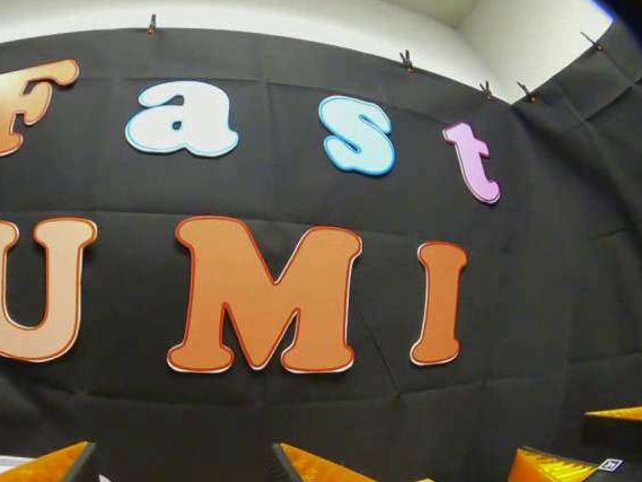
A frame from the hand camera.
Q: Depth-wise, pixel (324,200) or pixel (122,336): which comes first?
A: pixel (122,336)
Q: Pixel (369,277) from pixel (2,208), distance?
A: approx. 78.2 cm
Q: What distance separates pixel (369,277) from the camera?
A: approx. 76.4 cm
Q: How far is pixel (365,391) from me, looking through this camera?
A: approx. 72.0 cm
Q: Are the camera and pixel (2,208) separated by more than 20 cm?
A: yes
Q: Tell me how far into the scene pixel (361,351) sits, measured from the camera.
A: approx. 72.9 cm
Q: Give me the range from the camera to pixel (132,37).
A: approx. 72.0 cm
